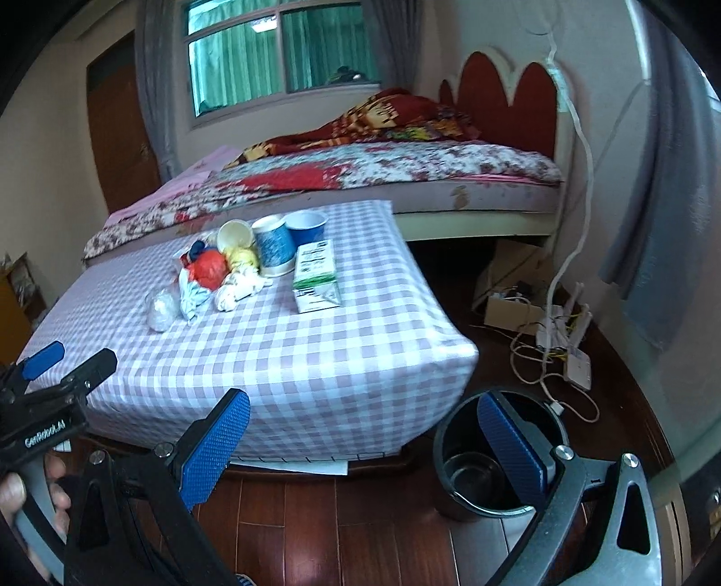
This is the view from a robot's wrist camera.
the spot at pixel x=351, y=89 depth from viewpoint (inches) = 63.1
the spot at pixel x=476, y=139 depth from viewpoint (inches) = 47.3
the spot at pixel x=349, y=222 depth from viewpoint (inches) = 22.0
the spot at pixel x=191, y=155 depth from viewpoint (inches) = 65.9
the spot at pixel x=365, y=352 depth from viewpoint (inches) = 11.0
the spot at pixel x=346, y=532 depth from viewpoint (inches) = 17.8
